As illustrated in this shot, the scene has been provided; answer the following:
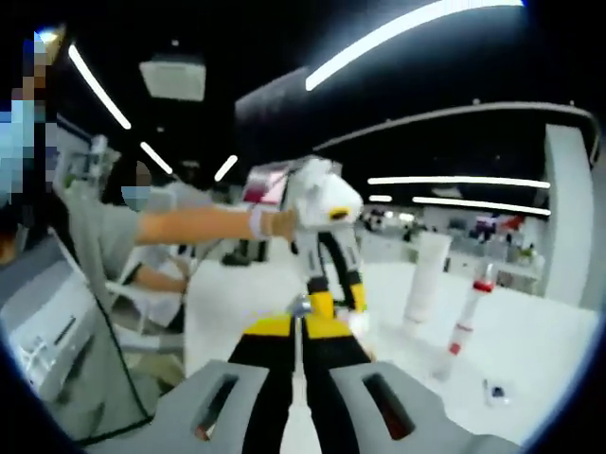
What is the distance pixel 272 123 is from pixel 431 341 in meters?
1.06

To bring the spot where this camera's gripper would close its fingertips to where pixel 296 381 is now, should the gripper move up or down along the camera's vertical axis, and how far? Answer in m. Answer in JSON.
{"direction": "down", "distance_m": 0.127}

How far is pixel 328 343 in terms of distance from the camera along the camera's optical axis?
79 mm

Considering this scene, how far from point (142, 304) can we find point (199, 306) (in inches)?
20.06

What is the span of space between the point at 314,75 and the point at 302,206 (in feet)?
7.68

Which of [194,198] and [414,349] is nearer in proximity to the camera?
[414,349]

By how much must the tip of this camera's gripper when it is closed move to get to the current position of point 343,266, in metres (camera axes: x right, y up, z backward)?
(0.049, -0.001, -0.148)

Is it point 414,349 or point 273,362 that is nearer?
point 273,362

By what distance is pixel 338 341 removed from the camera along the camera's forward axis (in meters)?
0.08

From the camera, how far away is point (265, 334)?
0.09m

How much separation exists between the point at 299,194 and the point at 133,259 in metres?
0.79

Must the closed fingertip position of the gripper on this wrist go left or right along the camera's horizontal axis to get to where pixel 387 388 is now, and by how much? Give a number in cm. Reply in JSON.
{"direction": "right", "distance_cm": 1.7}

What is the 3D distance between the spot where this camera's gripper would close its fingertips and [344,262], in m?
0.15

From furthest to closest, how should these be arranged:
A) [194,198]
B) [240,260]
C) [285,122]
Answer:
[194,198] → [285,122] → [240,260]

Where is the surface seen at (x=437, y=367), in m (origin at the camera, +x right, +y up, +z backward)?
(0.206, -0.212, -0.191)

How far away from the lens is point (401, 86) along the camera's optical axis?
2005 mm

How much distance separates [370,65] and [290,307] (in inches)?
109.87

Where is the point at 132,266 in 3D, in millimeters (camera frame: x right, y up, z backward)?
(-664, -158, -578)

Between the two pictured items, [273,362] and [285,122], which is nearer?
[273,362]

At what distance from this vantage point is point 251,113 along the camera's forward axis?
3.315 feet

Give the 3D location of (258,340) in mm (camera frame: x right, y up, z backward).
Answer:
(-20, -54, -84)

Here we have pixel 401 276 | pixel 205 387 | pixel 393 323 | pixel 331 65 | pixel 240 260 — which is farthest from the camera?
pixel 331 65

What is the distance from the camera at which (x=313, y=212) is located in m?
0.23

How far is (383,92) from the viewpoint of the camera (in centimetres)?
226.1

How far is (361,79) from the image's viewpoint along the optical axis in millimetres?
2159

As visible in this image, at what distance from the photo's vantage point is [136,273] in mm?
569

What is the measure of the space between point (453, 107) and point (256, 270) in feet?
10.17
